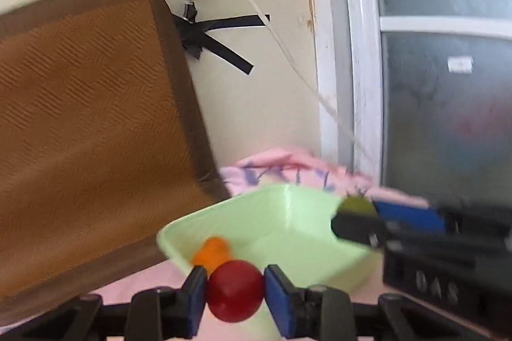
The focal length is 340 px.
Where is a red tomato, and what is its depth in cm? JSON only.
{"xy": [236, 289], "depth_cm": 13.6}
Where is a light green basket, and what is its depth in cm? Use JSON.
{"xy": [281, 226], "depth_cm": 39.3}
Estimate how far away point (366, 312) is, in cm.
9.2
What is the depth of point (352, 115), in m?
0.592
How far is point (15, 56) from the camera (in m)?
0.295
